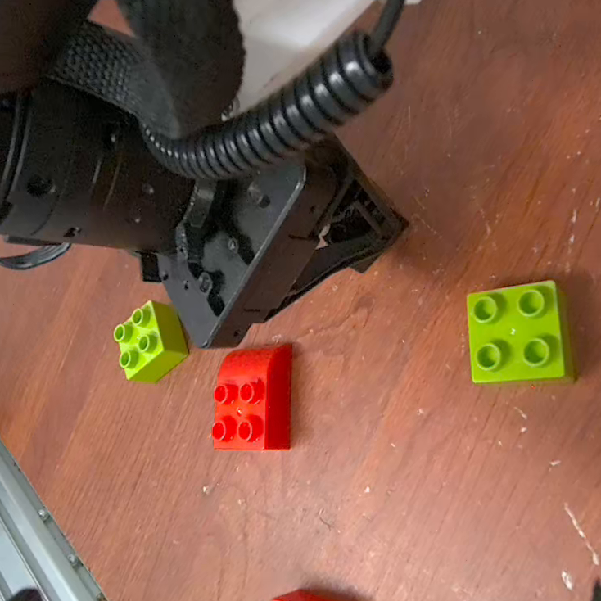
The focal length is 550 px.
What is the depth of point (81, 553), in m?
0.326
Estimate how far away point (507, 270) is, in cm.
21.8
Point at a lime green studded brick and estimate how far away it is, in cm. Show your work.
Position in the image: (517, 337)
Opposite edges: (468, 339), (565, 329)
Apparent size = √((565 − 468)² + (339 − 329)²) = 98 px
Physical size ≈ 3.3 cm
Depth = focal length × physical size ÷ apparent size = 550 × 3.3 ÷ 98 = 18.5 cm
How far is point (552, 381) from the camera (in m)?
0.200
